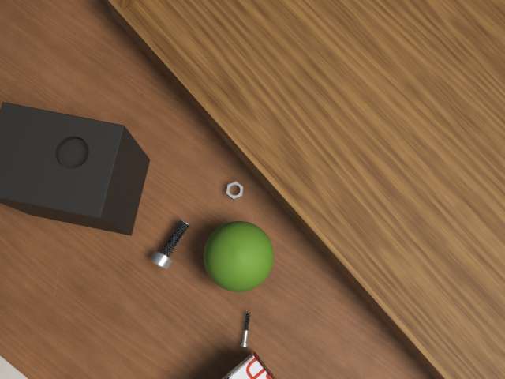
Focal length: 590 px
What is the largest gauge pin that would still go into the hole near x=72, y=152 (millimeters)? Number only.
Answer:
17
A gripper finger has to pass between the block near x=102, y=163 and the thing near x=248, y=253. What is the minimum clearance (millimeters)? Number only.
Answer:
48
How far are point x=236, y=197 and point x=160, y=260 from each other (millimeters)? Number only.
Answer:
59
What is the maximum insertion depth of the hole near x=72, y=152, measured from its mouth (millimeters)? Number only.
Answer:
4
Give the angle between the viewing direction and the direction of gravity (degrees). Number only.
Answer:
11
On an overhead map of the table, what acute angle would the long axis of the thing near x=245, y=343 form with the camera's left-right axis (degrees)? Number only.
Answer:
82
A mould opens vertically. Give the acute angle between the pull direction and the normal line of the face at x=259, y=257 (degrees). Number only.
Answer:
39
